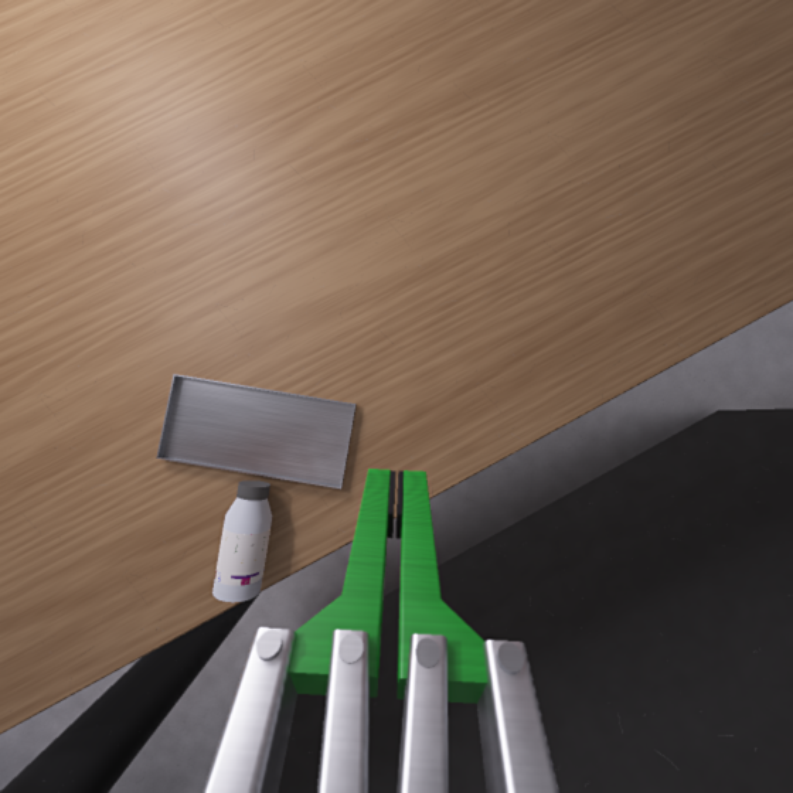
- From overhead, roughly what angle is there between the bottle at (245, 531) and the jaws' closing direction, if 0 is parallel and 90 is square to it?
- 85°
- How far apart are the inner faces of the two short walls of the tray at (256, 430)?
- 7.6 inches
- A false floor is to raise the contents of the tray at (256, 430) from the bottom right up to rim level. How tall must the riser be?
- 0.3 inches
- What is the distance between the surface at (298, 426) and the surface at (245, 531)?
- 4.4 inches
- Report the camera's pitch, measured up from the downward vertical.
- 4°
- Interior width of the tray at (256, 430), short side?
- 3.4 inches
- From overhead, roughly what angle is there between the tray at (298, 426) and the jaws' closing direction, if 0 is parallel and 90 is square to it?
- 7°
